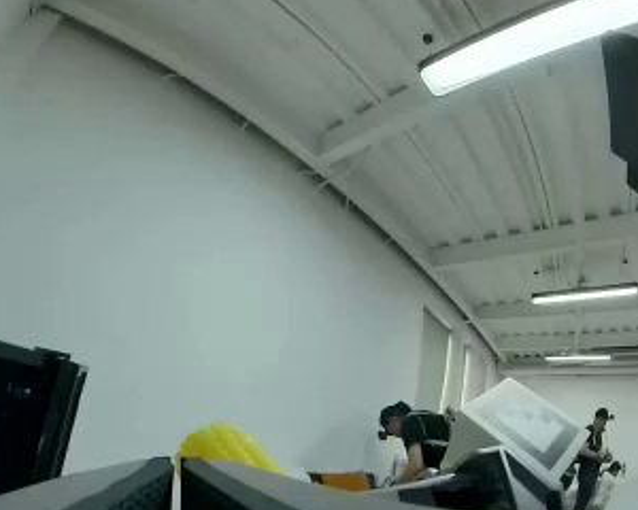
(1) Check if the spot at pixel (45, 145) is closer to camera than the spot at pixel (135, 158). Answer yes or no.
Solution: Yes
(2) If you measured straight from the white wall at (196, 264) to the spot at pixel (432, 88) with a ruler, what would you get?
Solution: ~1.47 m
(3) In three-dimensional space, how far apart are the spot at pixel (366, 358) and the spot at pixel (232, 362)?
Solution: ~1.33 m
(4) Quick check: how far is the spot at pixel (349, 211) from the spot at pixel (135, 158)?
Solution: ~1.83 m
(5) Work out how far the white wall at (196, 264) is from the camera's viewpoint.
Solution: ~1.55 m
